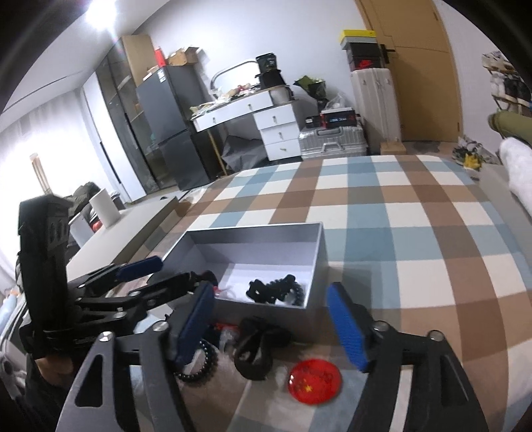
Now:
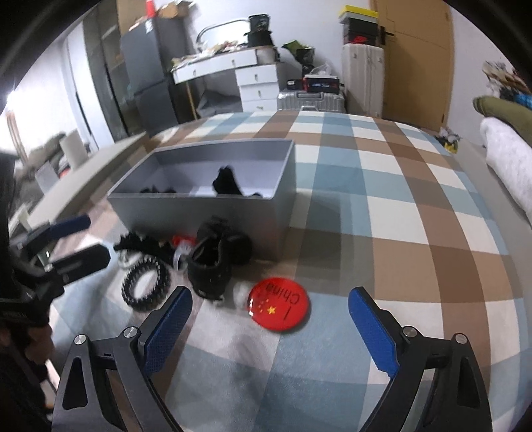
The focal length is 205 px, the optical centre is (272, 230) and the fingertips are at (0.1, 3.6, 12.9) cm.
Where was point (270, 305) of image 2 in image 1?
[307, 384]
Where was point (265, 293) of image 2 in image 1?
[302, 374]
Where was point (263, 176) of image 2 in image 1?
[296, 256]
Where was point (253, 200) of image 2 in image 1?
[289, 309]
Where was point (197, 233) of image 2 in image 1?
[239, 324]
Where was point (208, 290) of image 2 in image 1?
[253, 373]
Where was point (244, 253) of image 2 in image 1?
[283, 341]
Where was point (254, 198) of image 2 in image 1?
[290, 304]
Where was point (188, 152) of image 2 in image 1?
[221, 233]
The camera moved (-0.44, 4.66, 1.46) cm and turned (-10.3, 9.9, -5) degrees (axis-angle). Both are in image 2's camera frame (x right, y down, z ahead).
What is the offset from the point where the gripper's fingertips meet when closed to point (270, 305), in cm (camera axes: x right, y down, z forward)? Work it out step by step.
Match in image 1: (307, 384)
Lens distortion: too large to triangulate
Depth by eye ≈ 13.4 cm
Right of the camera ≈ -0.1 cm
Down from the camera ≈ 5.1 cm
Offset = (right, down, depth) - fingertips = (-0.1, 5.1, 13.4) - (0.1, 3.6, 12.9) = (-0.2, 1.5, 0.5) cm
Between the fingers? maybe
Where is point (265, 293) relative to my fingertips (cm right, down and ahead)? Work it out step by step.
Match in image 1: (302, 374)
Lens distortion: too large to triangulate
Depth by eye ≈ 14.1 cm
Right of the camera = (x - centre x) * depth / focal length = (265 - 272) * 14.1 / 205 = -0.5 cm
Down from the camera = (y - centre y) * depth / focal length = (293 - 230) * 14.1 / 205 = 4.3 cm
Offset = (right, down, depth) - fingertips = (-0.5, 4.3, 14.1) - (0.1, 3.6, 12.9) = (-0.6, 0.7, 1.2) cm
Between the fingers? maybe
